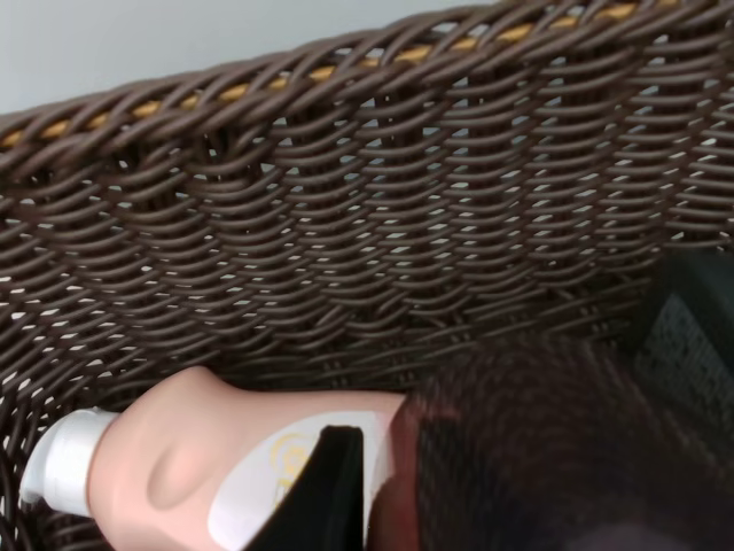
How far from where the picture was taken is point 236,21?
12.74 inches

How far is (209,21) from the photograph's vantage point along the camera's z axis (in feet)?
1.058

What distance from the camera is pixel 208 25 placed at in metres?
0.323

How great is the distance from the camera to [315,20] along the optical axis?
32.6cm

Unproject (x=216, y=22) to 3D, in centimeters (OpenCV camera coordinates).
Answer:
(-6.8, -11.4, 32.3)

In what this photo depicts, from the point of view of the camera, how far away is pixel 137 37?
321mm

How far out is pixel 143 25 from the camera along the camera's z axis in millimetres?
320

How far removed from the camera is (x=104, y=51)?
0.313 metres

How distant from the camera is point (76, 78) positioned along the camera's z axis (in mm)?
316

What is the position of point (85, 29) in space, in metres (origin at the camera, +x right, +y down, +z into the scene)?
(-0.122, -0.105, 0.307)

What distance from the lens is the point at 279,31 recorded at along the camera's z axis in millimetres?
327
